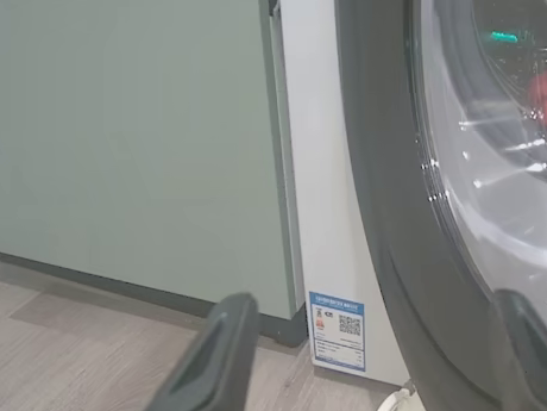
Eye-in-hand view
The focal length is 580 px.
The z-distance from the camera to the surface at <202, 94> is 0.652 meters.
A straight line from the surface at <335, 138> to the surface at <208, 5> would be 0.171 meters long.
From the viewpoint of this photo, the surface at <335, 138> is 0.584 meters away.
